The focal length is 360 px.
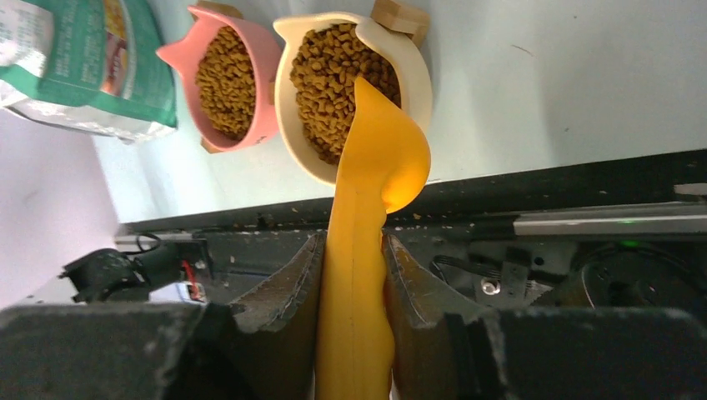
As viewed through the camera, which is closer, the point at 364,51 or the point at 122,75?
the point at 364,51

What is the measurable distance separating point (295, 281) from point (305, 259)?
0.018m

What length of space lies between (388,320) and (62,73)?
0.375 meters

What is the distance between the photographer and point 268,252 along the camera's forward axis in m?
0.440

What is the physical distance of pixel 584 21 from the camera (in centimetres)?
20.7

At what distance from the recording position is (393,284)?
9.7cm

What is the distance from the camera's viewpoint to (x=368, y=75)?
0.841ft

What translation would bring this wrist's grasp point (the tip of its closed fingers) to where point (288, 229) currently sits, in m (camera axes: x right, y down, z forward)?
(-0.077, 0.015, 0.263)

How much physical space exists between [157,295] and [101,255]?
0.172m

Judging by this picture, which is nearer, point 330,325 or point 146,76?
point 330,325

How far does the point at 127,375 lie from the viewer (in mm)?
31

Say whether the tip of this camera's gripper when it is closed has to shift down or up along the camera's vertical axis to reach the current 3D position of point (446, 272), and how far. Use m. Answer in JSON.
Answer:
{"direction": "down", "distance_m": 0.041}

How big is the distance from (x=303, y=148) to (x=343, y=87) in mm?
70

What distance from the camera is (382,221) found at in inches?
5.48

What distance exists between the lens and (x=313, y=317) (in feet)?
0.325

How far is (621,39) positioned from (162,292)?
72.3 cm

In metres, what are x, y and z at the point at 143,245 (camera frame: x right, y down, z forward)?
(-0.392, 0.081, 0.657)

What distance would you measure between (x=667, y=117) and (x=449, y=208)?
0.483ft

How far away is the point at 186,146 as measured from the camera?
0.511 metres

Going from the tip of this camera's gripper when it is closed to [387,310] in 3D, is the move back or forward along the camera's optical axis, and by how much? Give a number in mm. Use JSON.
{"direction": "back", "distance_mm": 44}

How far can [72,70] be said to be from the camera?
32.5cm

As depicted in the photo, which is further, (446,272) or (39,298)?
(39,298)

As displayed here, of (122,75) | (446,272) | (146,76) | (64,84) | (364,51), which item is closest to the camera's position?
(364,51)

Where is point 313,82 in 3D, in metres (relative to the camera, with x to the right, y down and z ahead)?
(-0.031, -0.087, 0.261)

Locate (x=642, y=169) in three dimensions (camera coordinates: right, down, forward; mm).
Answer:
(171, -19, 212)

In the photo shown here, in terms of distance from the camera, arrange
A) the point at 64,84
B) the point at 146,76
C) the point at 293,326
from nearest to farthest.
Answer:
the point at 293,326 → the point at 64,84 → the point at 146,76

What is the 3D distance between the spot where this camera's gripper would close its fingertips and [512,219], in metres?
0.157
